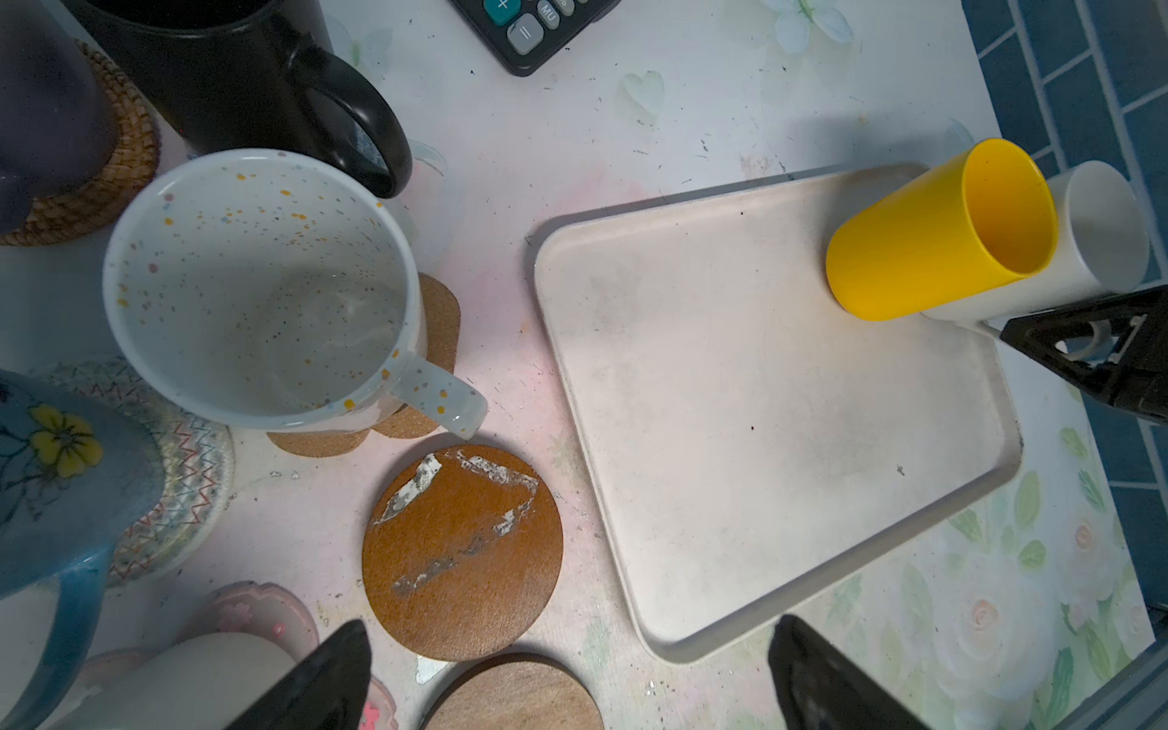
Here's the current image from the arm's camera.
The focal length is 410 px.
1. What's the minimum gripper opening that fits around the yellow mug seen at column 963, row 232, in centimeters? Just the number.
7.7
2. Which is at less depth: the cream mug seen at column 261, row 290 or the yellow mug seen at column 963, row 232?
cream mug
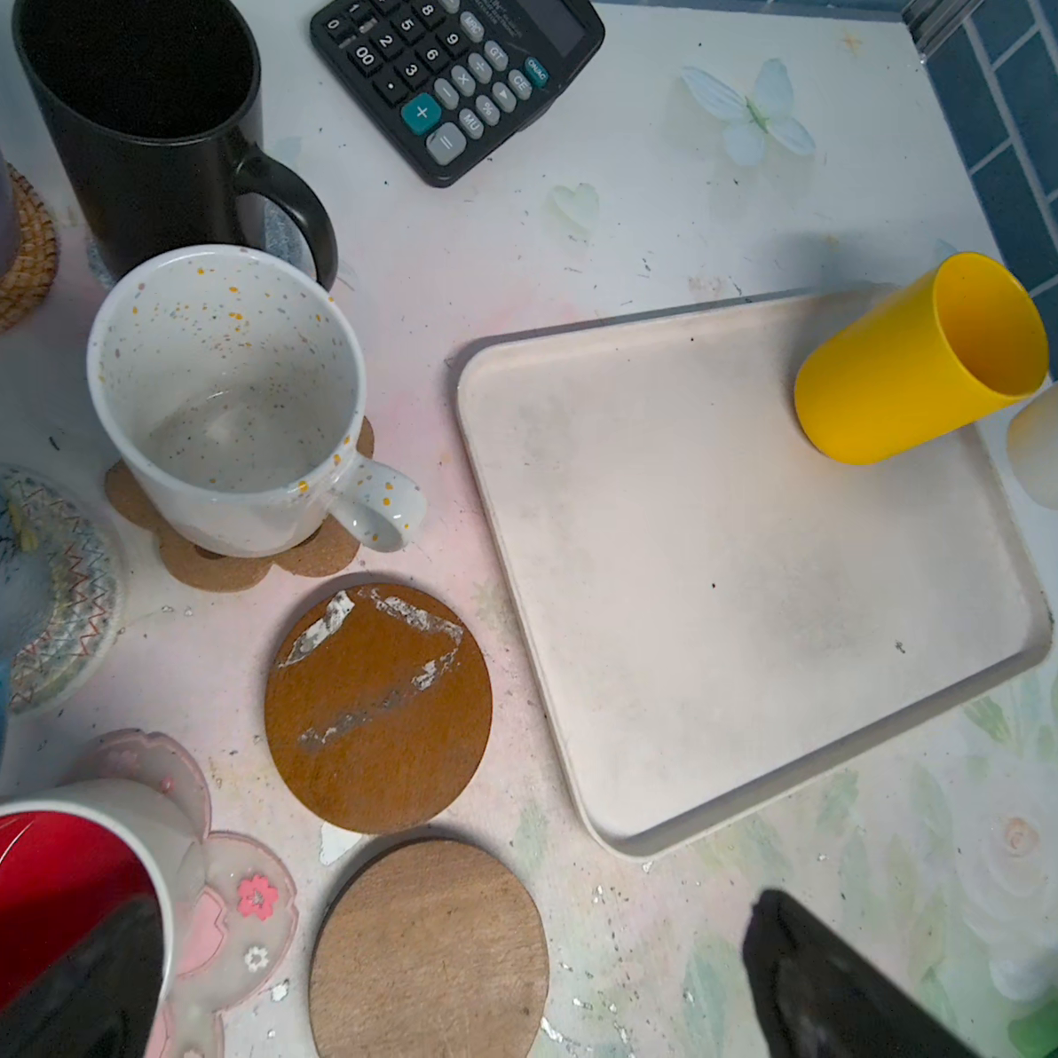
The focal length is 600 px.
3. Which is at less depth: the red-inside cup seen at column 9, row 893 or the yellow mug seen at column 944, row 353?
red-inside cup
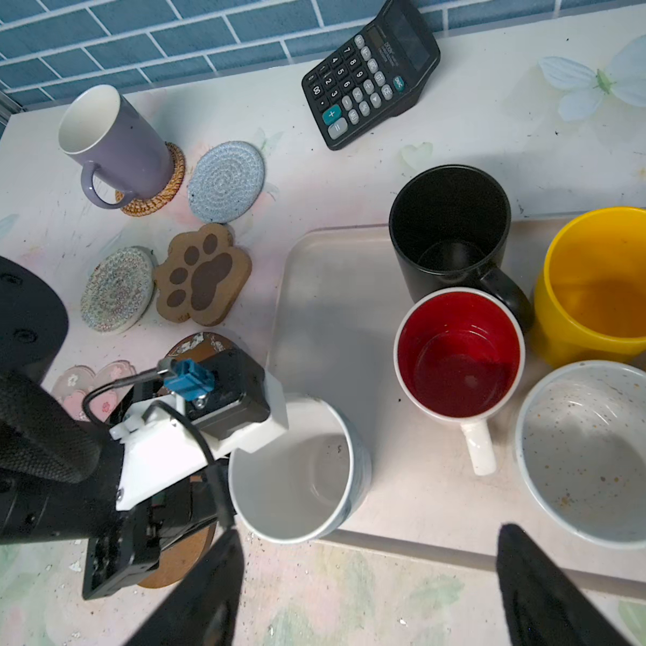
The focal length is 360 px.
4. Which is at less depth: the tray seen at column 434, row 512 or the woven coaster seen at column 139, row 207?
tray
